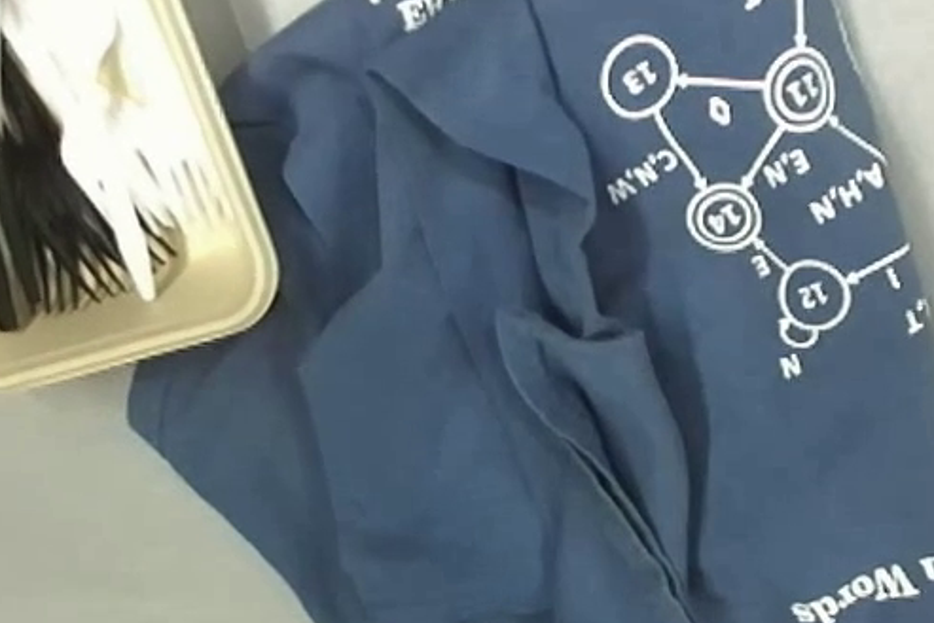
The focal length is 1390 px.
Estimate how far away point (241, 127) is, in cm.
54.0
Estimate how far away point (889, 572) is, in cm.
58.4
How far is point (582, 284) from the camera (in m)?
0.539
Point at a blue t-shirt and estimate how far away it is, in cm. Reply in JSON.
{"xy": [618, 364], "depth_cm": 54.2}
